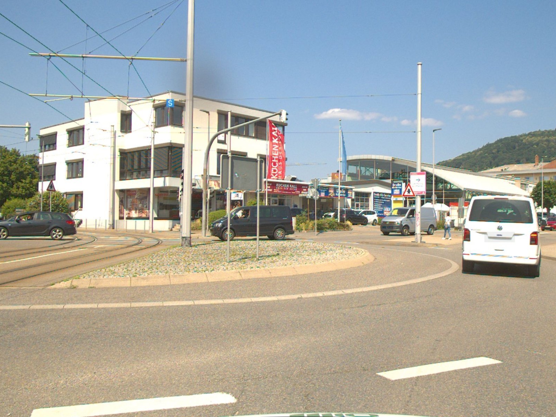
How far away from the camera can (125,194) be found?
5398 centimetres

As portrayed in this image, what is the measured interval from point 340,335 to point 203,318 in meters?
2.06

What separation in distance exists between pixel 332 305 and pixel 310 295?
0.97 m

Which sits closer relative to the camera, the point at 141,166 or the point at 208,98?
the point at 208,98

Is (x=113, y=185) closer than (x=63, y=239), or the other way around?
(x=63, y=239)

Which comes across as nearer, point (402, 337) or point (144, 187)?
point (402, 337)

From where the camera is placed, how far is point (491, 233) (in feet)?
44.9

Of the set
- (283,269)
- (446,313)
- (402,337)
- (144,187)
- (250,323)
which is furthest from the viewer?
(144,187)

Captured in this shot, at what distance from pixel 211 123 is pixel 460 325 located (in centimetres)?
4592

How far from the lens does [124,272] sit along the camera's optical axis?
1239 cm

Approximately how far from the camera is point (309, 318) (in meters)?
8.02

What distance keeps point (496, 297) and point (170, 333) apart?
6.25 m

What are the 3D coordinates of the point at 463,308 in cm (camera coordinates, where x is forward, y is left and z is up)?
(897, -300, -154)

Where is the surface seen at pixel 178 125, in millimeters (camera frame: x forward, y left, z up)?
(49286, 8636, 6852)

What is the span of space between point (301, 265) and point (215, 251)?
6157mm

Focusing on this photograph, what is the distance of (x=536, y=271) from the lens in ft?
45.1

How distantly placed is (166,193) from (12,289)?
139 ft

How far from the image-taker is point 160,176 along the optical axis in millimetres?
49670

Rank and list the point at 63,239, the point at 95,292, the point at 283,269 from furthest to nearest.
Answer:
the point at 63,239 → the point at 283,269 → the point at 95,292

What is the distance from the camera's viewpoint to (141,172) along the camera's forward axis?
178 feet

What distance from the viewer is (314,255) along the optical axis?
16.4 metres

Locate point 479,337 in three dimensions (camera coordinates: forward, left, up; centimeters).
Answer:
(684, -250, -152)

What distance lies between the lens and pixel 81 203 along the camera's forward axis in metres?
62.6
